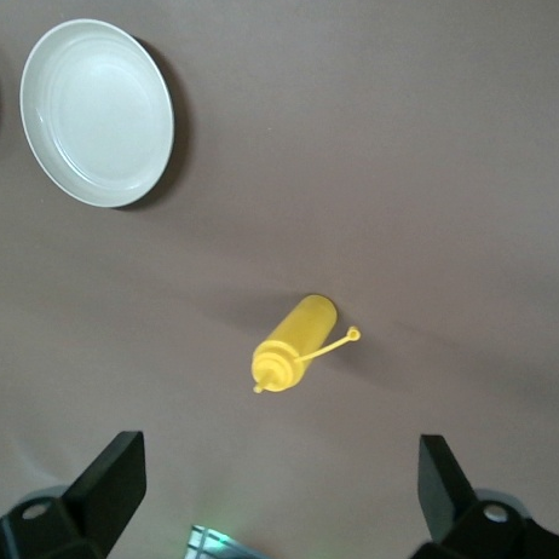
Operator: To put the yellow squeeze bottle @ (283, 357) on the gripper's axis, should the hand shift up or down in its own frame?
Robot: down
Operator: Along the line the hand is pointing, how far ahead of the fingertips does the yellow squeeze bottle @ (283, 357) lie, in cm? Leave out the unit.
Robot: 23.8
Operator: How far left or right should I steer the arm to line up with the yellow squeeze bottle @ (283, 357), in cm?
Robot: 1.6 to the left
